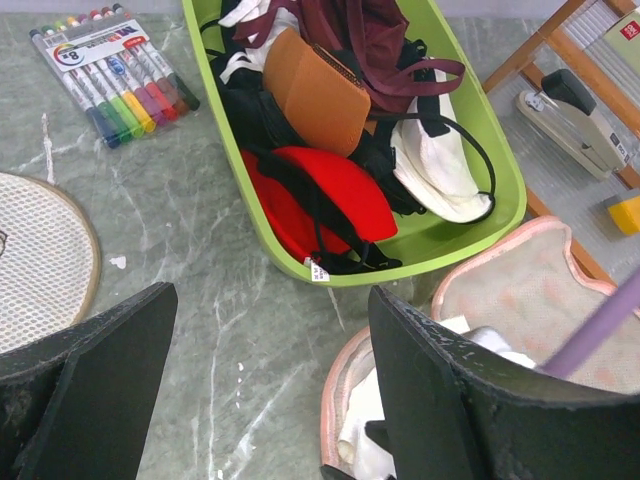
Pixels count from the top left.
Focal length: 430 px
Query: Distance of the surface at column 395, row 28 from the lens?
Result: 15.9 inches
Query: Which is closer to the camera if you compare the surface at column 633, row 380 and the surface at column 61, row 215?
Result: the surface at column 61, row 215
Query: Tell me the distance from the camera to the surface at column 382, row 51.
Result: 15.6 inches
